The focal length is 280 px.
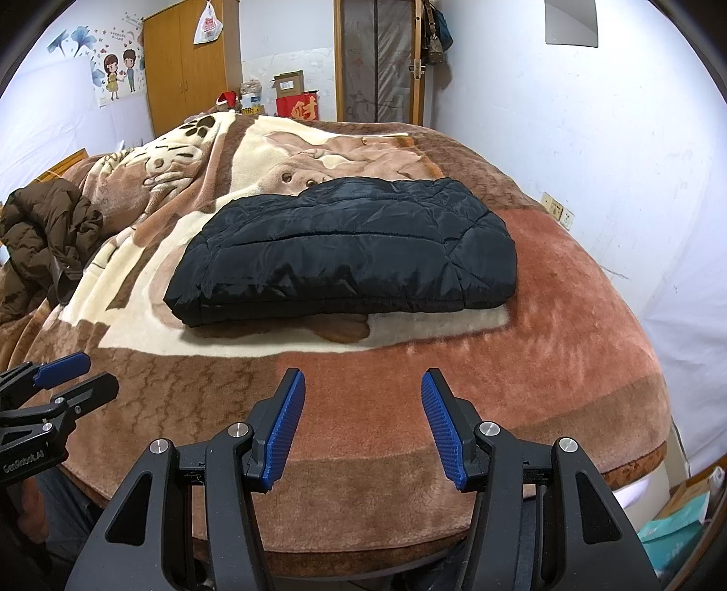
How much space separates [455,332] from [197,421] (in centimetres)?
34.1

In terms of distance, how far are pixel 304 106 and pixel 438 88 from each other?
130.5 cm

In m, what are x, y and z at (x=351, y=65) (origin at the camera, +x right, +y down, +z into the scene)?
(-0.107, -2.476, 2.092)

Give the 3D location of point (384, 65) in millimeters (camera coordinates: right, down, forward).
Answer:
(232, -2540, 2148)

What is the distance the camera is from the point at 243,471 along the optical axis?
6.2 cm

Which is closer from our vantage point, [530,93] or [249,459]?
[249,459]

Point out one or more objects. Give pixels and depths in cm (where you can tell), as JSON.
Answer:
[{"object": "dark quilted jacket", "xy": [346, 255], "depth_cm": 31.4}, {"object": "wardrobe", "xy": [182, 64]}, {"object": "crumpled brown puffy coat", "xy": [46, 232]}]

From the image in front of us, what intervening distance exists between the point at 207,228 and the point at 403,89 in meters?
3.059

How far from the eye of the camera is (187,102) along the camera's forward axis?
5.030 ft

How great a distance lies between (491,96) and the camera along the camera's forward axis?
1.319 metres

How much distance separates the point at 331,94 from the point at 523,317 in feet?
9.257

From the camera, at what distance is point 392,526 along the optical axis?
19.1 centimetres

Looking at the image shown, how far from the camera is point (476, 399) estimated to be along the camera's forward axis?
27.3cm

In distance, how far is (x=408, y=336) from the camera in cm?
35.9

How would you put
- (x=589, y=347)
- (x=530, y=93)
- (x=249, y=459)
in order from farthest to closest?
1. (x=530, y=93)
2. (x=589, y=347)
3. (x=249, y=459)

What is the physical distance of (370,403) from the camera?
282mm

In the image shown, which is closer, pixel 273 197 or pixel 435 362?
pixel 435 362

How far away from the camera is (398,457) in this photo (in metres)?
0.234
